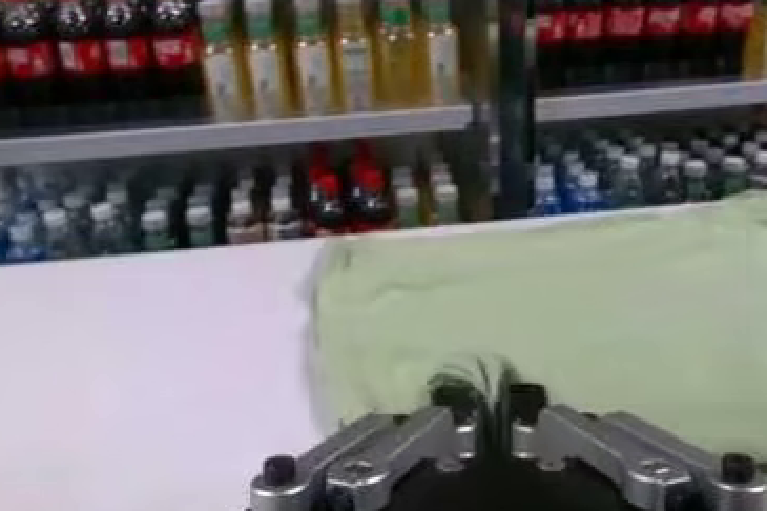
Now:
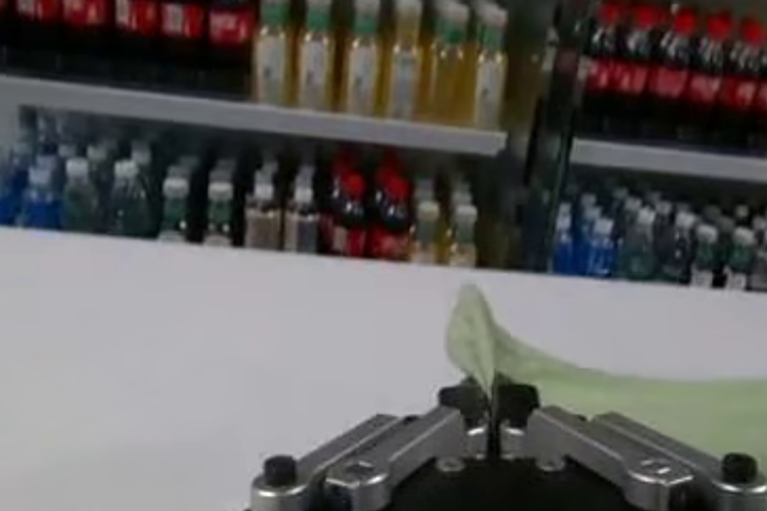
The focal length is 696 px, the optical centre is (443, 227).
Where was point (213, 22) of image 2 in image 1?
[157, 49]
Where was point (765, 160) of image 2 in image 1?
[740, 82]
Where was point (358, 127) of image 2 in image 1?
[321, 126]
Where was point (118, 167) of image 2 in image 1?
[95, 210]
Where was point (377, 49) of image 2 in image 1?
[324, 45]
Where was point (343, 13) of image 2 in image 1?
[285, 16]
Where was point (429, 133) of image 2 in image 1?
[393, 119]
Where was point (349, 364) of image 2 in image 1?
[260, 348]
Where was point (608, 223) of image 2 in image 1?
[592, 177]
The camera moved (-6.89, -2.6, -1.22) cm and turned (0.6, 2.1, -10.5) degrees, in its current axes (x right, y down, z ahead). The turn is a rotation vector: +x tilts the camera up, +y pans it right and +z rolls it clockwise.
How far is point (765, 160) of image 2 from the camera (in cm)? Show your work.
Match in image 1: (740, 82)
Lens distortion: small
Corrected for the turn = (740, 82) rotated by (-0.6, -2.1, 10.5) degrees = (730, 145)
Disparity in x = 730 - 765 = -35 px
Pixels from centre = 730 - 443 = 287 px
Depth = (focal length * move right - pixels from centre * move ahead) / disparity = (696 * (-6.89) - 287 * (-1.22)) / (-35) = (-4795.44 - (-350.14)) / (-35) = -4445.3 / (-35) = 127.0 cm
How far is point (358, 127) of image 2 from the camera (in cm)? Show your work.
Match in image 1: (321, 126)
Lens distortion: small
Corrected for the turn = (321, 126) rotated by (-0.6, -2.1, 10.5) degrees = (315, 110)
Disparity in x = 315 - 358 = -43 px
Pixels from centre = 315 - 443 = -128 px
Depth = (focal length * move right - pixels from centre * move ahead) / disparity = (696 * (-6.89) - (-128) * (-1.22)) / (-43) = (-4795.44 - 156.16) / (-43) = -4951.6 / (-43) = 115.2 cm
